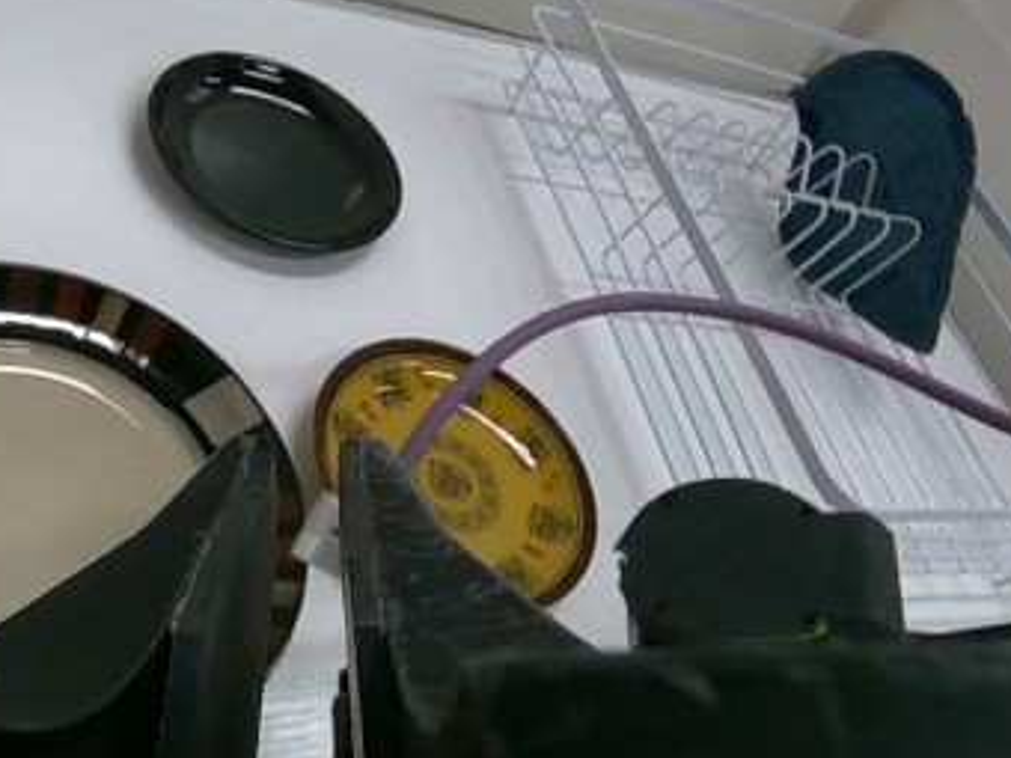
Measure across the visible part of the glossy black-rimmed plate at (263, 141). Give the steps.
Physical span ~ 14.8 cm
Edges: (153, 93), (398, 216)
Span in pixels = sqrt((398 - 153)**2 + (216 - 93)**2) = 274 px
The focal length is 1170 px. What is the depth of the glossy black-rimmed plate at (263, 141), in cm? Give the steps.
Distance from the camera = focal length * physical span / span in pixels = 1170 * 14.8 / 274 = 63.2 cm
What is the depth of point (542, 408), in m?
0.600
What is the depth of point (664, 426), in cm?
66.2
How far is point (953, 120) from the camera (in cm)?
72.8
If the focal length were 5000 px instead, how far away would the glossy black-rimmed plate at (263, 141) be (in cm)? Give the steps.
Distance from the camera = focal length * physical span / span in pixels = 5000 * 14.8 / 274 = 270.1 cm
